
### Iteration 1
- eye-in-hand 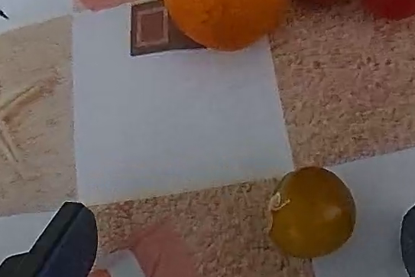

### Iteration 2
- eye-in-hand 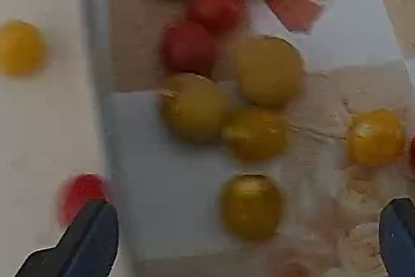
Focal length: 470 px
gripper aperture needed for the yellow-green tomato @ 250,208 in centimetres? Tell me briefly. The yellow-green tomato @ 250,208 measures 2 cm across.
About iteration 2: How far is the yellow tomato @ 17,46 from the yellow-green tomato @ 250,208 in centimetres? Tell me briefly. The distance of the yellow tomato @ 17,46 from the yellow-green tomato @ 250,208 is about 11 cm.
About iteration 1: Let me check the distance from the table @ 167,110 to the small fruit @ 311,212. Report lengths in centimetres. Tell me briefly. The small fruit @ 311,212 lies at a distance from the table @ 167,110 of about 5 cm.
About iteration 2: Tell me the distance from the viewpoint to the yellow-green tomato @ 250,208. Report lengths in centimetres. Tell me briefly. In camera coordinates, the yellow-green tomato @ 250,208 has a depth of 16 cm.
